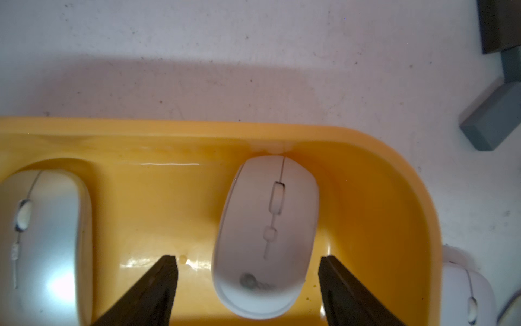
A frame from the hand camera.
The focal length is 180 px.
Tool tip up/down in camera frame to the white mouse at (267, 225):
Up
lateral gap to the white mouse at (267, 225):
Right by 6 mm
